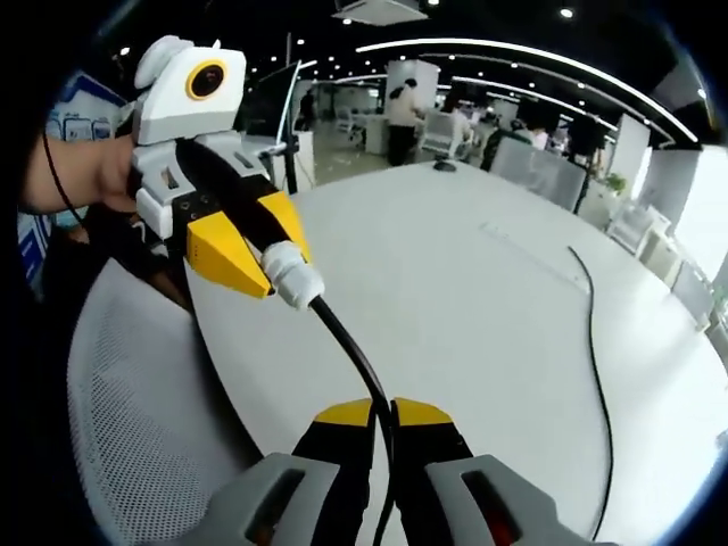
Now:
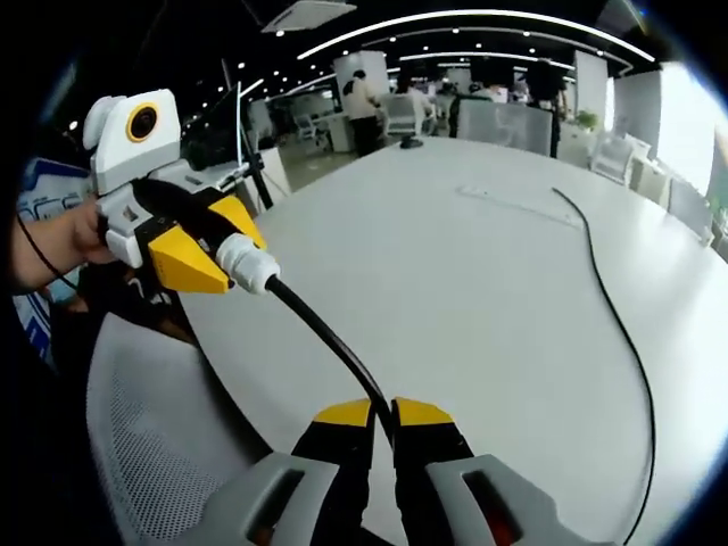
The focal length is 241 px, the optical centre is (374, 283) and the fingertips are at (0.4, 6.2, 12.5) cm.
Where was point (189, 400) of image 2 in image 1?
[175, 371]
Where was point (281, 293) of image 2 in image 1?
[321, 312]
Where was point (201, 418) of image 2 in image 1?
[186, 393]
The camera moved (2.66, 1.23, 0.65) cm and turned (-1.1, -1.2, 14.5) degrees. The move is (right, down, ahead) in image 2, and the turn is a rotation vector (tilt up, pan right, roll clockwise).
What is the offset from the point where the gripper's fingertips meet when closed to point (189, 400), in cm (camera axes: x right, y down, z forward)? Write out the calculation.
In image 1: (175, 371)
Lens distortion: too large to triangulate
Estimated depth ≈ 20.9 cm
Right of the camera ≈ -23.4 cm
Down from the camera ≈ 14.8 cm
Offset = (right, down, depth) − fingertips = (-23.4, 14.8, 20.9) − (0.4, 6.2, 12.5) = (-23.8, 8.6, 8.4) cm
Between the fingers? no
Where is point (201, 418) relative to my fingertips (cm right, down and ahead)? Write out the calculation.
In image 1: (186, 393)
Lens distortion: too large to triangulate
Estimated depth ≈ 19.9 cm
Right of the camera ≈ -20.7 cm
Down from the camera ≈ 16.2 cm
Offset = (right, down, depth) − fingertips = (-20.7, 16.2, 19.9) − (0.4, 6.2, 12.5) = (-21.1, 10.0, 7.4) cm
Between the fingers? no
